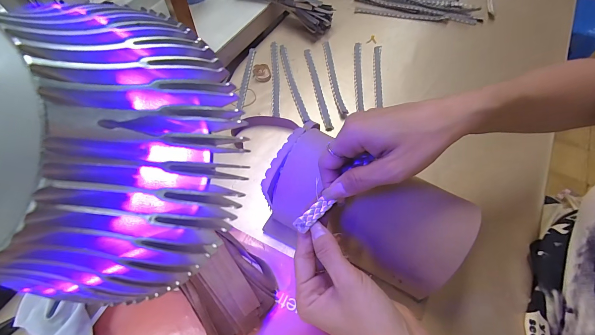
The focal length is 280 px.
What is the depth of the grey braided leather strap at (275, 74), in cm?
50.5
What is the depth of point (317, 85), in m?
0.484
